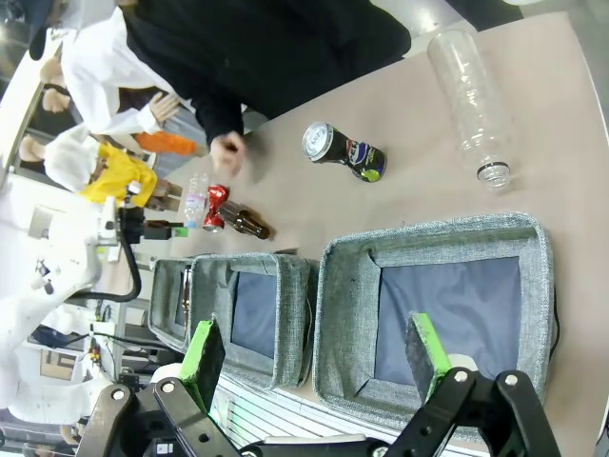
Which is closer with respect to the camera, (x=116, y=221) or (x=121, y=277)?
(x=116, y=221)

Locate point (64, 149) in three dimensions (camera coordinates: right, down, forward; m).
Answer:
(-1.745, -0.629, 2.022)

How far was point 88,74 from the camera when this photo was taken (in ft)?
2.912

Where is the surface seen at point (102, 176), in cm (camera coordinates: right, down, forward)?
(-147.3, -43.1, 218.9)

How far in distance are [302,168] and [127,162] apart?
86.75 inches

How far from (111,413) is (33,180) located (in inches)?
267.62

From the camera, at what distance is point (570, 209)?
1.015ft

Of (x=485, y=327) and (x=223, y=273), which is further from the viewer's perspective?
(x=223, y=273)

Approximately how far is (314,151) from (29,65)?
21.456 ft

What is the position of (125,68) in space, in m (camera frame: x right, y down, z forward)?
(-0.585, -0.545, 0.925)

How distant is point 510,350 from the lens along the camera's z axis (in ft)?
1.063

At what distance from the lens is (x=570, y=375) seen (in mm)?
270

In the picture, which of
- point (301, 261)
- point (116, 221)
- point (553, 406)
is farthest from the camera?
point (116, 221)

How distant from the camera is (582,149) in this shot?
0.997 feet

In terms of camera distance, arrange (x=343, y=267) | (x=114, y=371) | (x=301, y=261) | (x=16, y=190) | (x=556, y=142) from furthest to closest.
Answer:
(x=16, y=190)
(x=114, y=371)
(x=301, y=261)
(x=343, y=267)
(x=556, y=142)

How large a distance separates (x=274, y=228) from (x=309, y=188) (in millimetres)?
118

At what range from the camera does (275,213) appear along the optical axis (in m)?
0.724

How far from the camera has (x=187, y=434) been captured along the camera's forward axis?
3.02 inches

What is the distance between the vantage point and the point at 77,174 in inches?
80.93

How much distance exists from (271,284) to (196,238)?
17.13 inches

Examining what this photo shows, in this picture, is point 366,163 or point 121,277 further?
point 121,277

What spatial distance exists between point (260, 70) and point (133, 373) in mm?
2338

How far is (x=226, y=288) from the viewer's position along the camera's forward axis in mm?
751
